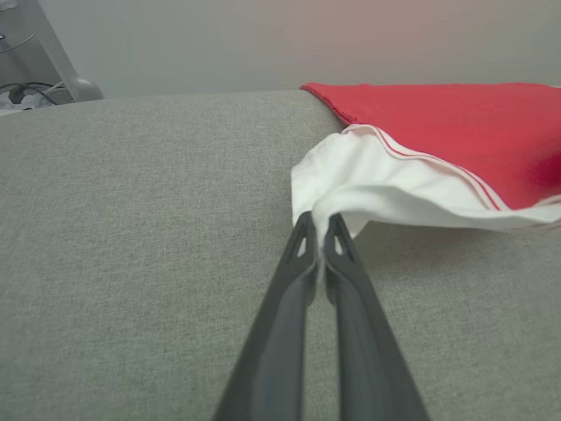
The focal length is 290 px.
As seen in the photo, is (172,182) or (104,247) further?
(172,182)

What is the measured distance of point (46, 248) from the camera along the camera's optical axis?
0.185m

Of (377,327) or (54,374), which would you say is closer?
(377,327)

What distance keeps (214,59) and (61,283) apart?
433mm

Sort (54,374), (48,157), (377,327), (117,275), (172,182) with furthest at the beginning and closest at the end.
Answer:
1. (48,157)
2. (172,182)
3. (117,275)
4. (54,374)
5. (377,327)

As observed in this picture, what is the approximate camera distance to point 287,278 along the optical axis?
0.251ft

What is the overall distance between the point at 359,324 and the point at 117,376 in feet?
0.449

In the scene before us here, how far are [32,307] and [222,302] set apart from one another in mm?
104

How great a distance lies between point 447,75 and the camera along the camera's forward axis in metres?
0.535

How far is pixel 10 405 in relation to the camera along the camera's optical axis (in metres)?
0.139

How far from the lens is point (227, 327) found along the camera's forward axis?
0.155 meters

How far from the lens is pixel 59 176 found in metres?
0.220

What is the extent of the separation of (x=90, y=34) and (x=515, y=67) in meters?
0.784

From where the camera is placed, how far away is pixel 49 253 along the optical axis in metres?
0.183

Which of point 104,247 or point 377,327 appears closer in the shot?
point 377,327

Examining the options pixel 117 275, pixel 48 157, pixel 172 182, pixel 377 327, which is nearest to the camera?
pixel 377 327

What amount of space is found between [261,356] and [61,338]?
5.89 inches

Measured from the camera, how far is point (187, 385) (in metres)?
0.141

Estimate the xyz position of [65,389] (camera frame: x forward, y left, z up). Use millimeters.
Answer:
(142, 102, -85)

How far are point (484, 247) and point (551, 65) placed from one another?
661mm

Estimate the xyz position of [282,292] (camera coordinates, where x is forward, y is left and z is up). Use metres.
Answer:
(0.073, -0.001, -0.021)

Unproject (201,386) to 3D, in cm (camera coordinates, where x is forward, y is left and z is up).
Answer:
(14.1, 3.7, -8.4)

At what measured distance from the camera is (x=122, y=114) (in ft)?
0.883
